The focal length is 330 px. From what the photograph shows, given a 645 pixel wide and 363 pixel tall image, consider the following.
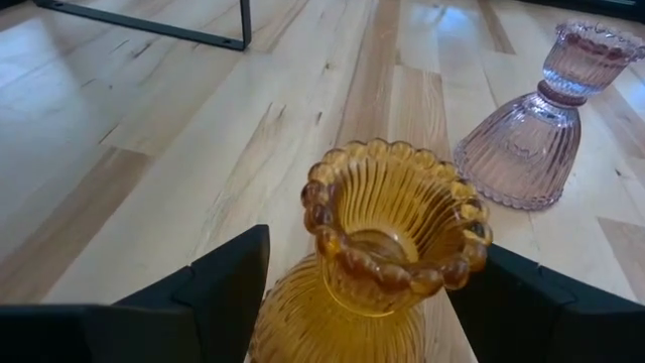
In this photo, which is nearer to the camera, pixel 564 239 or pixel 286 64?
pixel 564 239

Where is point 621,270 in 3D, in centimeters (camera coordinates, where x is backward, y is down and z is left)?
(-17.8, 4.7, -16.4)

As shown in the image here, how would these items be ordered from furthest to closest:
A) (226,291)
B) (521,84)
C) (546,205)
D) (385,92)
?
(521,84), (385,92), (546,205), (226,291)

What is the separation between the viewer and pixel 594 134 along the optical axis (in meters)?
0.271

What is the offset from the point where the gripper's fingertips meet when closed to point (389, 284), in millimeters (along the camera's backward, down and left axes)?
(46, 0, -2)

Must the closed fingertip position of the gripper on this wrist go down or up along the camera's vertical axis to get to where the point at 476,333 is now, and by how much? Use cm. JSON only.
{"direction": "down", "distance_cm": 1.9}

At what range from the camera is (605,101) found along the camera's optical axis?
0.314 meters

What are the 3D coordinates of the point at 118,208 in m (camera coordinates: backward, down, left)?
(-0.169, 0.012, 0.108)

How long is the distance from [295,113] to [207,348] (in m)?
0.200

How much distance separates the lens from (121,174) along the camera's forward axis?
185 millimetres

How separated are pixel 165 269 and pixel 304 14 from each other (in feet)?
1.092

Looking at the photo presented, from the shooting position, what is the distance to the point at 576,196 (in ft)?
0.709

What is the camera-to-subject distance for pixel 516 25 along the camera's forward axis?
0.438 meters

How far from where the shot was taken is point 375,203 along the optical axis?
0.086 m

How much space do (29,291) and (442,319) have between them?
180 millimetres

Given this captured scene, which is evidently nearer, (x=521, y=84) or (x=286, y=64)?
(x=286, y=64)

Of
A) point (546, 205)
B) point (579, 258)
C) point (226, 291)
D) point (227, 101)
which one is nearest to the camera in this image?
point (226, 291)

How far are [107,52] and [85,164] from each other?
0.139 metres

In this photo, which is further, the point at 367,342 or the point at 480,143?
the point at 480,143

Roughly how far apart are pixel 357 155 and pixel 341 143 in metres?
0.148

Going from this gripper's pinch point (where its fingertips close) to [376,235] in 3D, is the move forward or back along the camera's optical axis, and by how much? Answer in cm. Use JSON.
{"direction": "back", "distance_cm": 2.0}

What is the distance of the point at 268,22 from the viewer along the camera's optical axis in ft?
1.149

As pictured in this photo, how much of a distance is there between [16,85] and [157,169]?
14.0cm

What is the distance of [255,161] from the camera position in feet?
0.670

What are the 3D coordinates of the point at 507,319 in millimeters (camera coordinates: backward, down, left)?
(-71, 29, -40)

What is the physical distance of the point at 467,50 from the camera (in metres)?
0.360

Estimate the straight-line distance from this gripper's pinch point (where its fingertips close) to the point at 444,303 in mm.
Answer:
75
